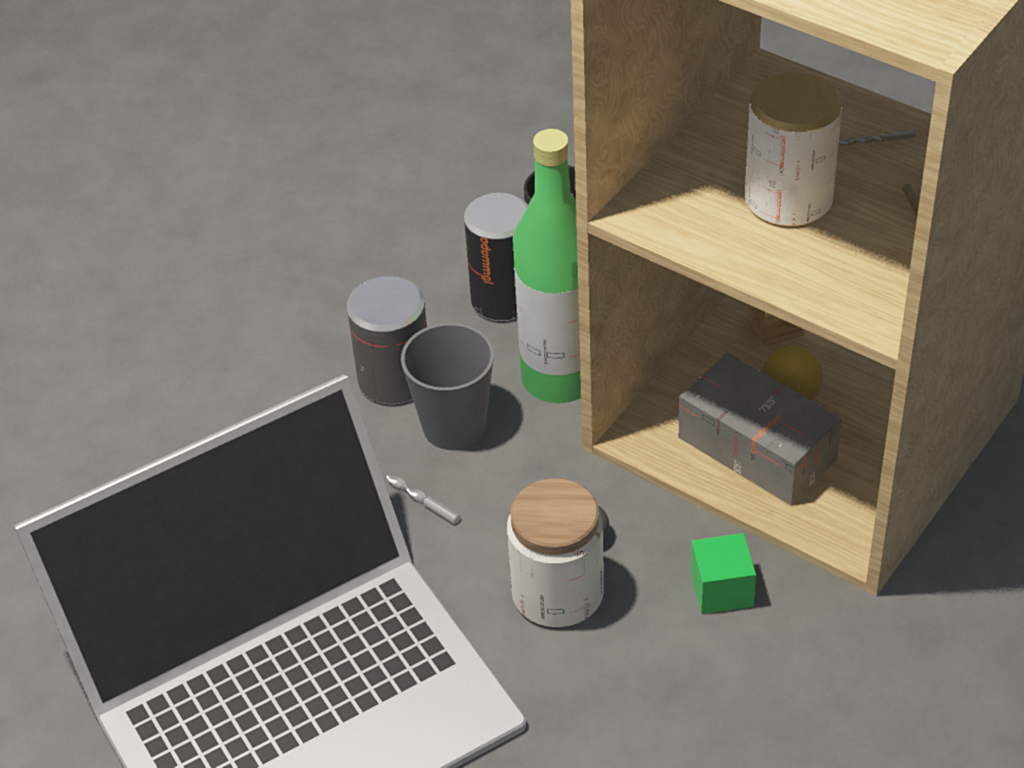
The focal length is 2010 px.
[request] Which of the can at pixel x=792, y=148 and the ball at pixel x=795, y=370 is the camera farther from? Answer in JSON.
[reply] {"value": "ball"}
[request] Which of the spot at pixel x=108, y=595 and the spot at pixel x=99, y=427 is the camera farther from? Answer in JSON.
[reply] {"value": "spot at pixel x=99, y=427"}
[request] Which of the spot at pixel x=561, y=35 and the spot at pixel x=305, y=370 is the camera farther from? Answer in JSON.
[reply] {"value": "spot at pixel x=561, y=35"}
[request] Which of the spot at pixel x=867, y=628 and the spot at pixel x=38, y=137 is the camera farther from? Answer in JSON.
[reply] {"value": "spot at pixel x=38, y=137"}
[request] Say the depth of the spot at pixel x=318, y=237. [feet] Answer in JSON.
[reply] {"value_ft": 7.0}
